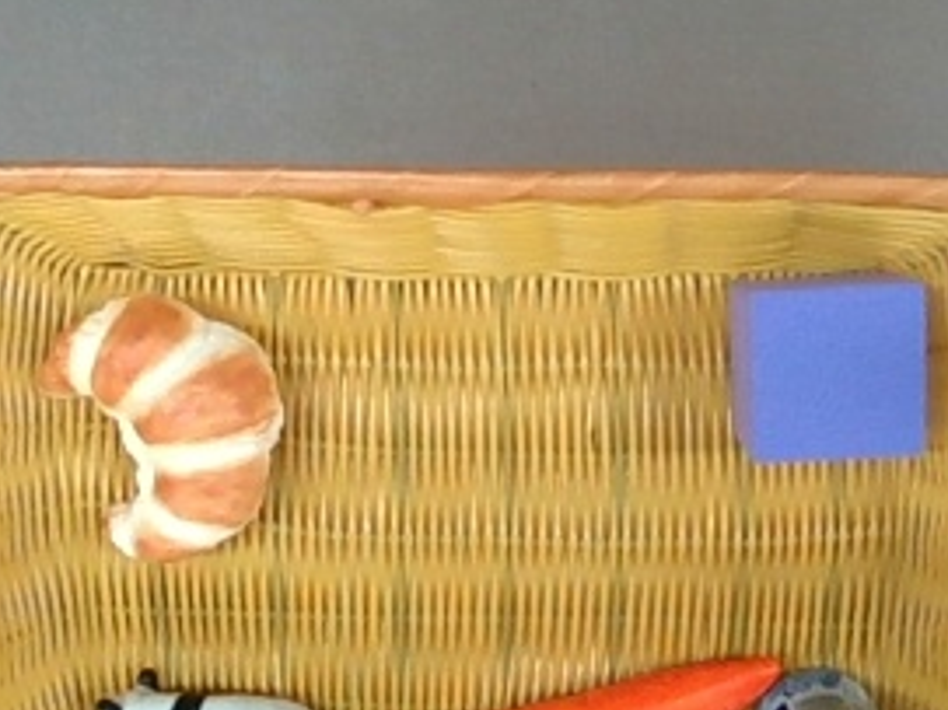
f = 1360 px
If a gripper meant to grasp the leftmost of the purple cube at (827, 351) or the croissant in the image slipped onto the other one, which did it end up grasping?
The purple cube
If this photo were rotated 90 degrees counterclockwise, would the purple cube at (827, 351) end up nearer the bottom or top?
Top
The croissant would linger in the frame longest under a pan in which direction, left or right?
Left
